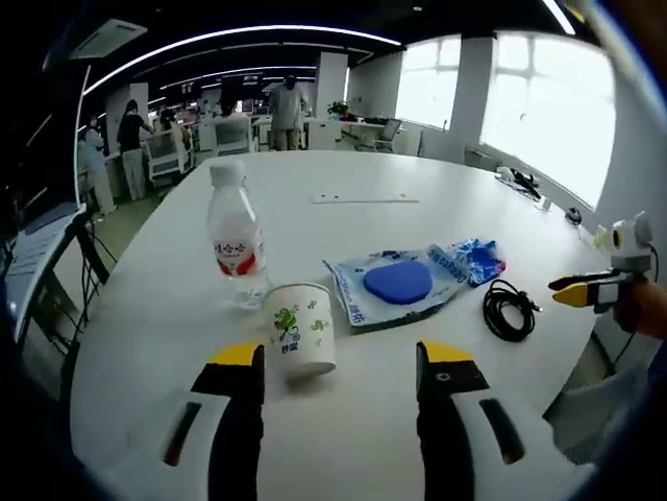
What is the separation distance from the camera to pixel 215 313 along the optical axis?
0.791 feet

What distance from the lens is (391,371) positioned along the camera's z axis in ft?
0.678

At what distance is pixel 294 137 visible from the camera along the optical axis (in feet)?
8.345

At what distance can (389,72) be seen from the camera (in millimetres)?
3929

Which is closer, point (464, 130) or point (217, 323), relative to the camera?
point (217, 323)

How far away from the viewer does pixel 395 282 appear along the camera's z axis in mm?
304

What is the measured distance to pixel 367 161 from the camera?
90.5 centimetres

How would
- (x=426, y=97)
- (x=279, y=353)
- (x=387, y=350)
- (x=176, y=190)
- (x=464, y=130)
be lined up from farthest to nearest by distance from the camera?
(x=426, y=97) > (x=464, y=130) > (x=176, y=190) > (x=387, y=350) > (x=279, y=353)

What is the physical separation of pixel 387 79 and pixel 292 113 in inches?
135.82

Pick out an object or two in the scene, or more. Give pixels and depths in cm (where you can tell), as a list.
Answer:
- blue packet (475, 259): 36.3 cm
- flat white strip (366, 199): 55.0 cm
- coiled black cable (508, 310)
- clear water bottle (236, 248)
- white round table (344, 157): 92.2 cm
- paper cup (300, 331): 17.9 cm

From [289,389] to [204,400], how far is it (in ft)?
0.505

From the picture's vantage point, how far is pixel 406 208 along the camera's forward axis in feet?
1.765

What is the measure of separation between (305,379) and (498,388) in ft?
0.758

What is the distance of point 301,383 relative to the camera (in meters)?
0.189

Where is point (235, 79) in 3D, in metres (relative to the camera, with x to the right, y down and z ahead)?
(-1.472, -2.349, 2.120)

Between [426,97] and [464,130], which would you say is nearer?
[464,130]

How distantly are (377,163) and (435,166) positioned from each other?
0.360 metres

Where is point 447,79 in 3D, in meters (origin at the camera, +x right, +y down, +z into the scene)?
(1.777, -2.801, 2.519)
